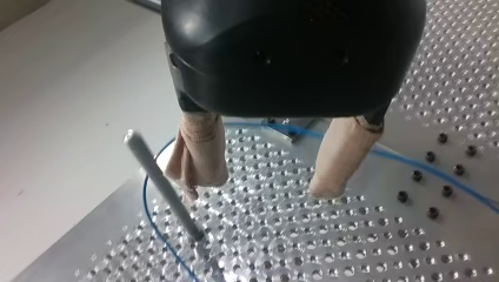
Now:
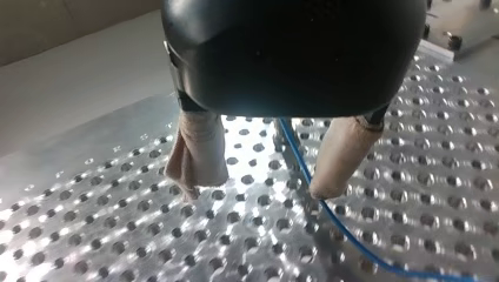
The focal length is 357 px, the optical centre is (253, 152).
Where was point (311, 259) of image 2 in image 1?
out of view
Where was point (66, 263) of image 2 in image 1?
out of view
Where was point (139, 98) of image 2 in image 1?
[75, 220]
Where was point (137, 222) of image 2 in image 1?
out of view
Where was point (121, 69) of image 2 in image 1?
[48, 191]
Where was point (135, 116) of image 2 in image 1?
[79, 240]
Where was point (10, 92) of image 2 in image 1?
out of view
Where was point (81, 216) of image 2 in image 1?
out of view
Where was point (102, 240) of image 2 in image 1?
out of view
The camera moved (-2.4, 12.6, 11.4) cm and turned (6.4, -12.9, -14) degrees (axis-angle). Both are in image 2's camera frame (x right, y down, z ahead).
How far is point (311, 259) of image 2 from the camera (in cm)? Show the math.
In image 1: out of view, so can't triangulate
Depth by eye ≈ 17.4 cm
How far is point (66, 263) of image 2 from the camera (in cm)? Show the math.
In image 1: out of view, so can't triangulate
Depth by eye ≈ 19.1 cm
